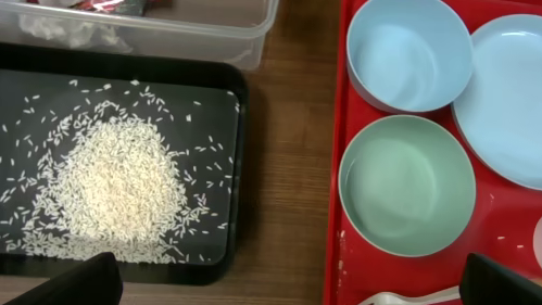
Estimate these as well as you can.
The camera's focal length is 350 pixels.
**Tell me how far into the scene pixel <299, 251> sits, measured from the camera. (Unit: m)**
Pixel <299, 251> sits about 0.327 m away.

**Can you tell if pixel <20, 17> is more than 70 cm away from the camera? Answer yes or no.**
No

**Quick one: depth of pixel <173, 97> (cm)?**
About 34.6 cm.

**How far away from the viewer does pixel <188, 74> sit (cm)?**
Close to 33.2 cm.

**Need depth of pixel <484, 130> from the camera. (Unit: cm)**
I'd say 34.6 cm.

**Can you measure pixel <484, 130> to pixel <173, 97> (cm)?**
Best guess: 31.5 cm.

